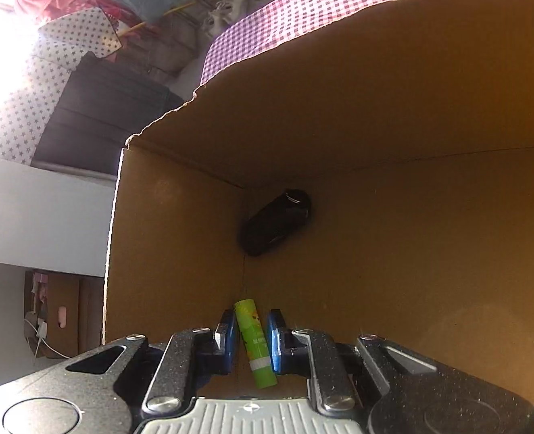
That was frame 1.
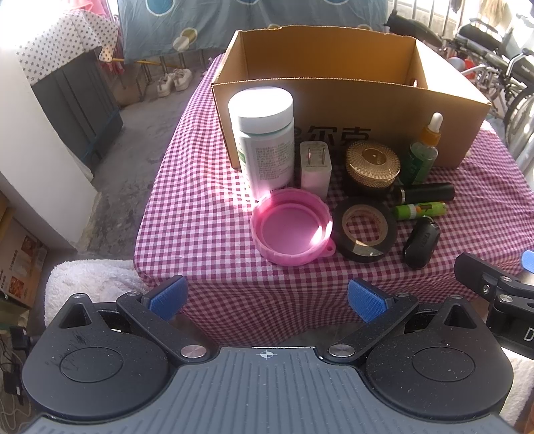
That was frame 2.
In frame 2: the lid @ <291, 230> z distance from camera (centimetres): 23
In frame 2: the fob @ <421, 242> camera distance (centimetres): 20
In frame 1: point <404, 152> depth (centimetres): 15
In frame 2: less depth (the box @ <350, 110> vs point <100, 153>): box @ <350, 110>
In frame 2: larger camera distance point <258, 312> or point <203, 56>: point <203, 56>
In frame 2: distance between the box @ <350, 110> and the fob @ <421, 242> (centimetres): 14
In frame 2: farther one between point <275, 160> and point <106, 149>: point <106, 149>
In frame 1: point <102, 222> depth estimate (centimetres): 80
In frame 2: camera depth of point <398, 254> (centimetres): 21
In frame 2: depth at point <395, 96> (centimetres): 18
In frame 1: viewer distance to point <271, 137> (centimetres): 16
